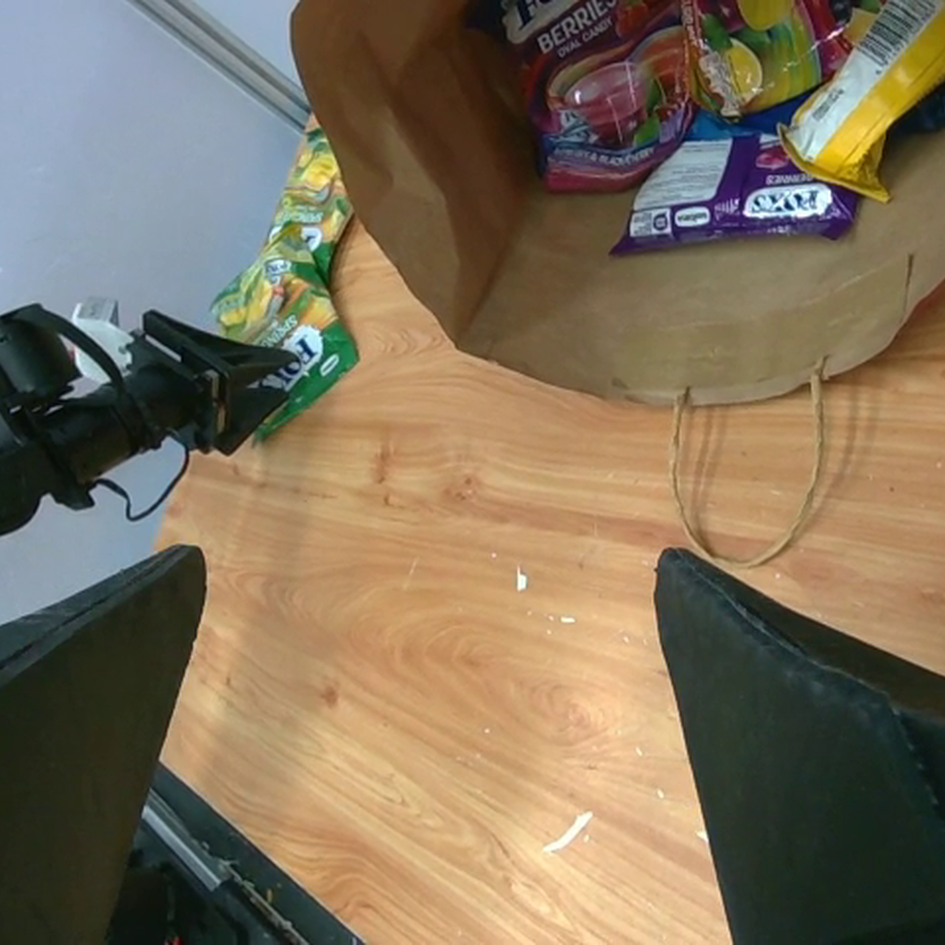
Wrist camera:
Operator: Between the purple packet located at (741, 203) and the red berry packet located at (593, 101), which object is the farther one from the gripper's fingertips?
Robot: the red berry packet
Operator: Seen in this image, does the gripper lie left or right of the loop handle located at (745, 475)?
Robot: left
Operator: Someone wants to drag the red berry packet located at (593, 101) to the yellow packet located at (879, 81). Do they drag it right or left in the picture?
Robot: right
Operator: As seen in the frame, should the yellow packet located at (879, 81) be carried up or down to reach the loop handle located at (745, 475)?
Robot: down
